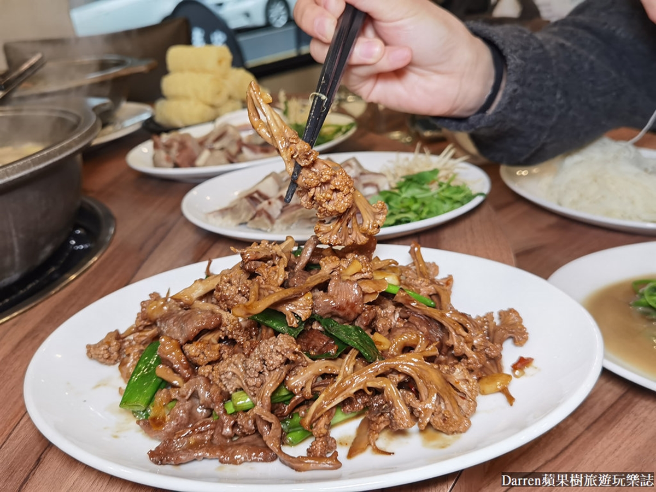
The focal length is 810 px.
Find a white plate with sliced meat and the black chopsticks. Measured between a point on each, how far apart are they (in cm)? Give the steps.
White plate with sliced meat: pixel (294, 214), depth ≈ 61.9 cm
Black chopsticks: pixel (330, 80), depth ≈ 47.4 cm
Offset in the image plane ≈ 7.8 cm
Depth offset = 61.9 − 47.4 = 14.5 cm
Distance = √(offset in the image plane² + depth offset²) = √(7.8² + 14.5²) = 16.5 cm
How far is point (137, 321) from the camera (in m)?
0.496
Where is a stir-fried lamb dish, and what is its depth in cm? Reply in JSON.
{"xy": [306, 340], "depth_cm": 46.1}
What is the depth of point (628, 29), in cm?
65.7
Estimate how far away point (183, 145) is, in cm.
75.5
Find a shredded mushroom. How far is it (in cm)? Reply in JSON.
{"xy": [318, 180], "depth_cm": 44.8}
